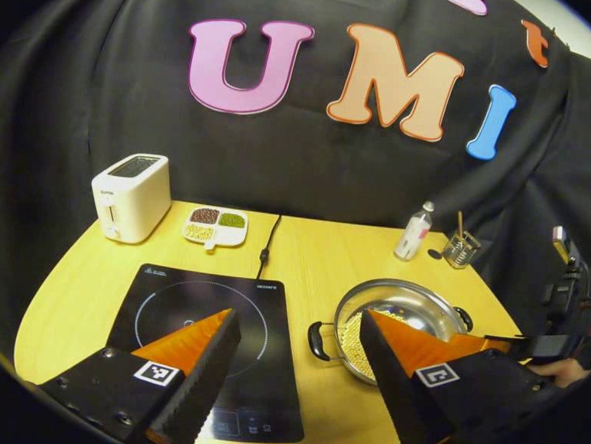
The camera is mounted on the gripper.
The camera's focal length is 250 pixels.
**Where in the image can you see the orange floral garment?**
I can't see the orange floral garment here.

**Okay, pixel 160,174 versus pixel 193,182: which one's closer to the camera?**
pixel 160,174

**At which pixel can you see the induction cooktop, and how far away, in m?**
252,341, 0.308m

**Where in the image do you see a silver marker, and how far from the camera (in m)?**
I don't see a silver marker.

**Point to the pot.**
397,311

